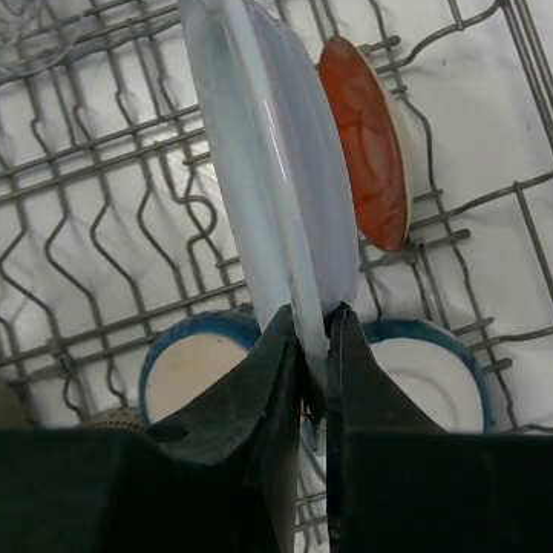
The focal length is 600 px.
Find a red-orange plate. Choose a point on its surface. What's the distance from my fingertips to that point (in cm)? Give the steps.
Where the fingertips would meet: at (318, 321), depth ≈ 14.9 cm
Red-orange plate: at (363, 111), depth ≈ 28.2 cm
Ahead = object depth - fingertip depth = 28.2 - 14.9 = 13.3 cm
Right of the fingertips ≈ 1.7 cm
Down from the fingertips ≈ -8.2 cm
Distance = √(ahead² + right² + down²) = √(13.3² + 1.7² + (-8.2)²) = 15.7 cm
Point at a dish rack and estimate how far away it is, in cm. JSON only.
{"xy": [32, 222], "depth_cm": 39.2}
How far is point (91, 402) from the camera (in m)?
0.383
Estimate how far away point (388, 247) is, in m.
0.322
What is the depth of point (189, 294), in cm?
38.6
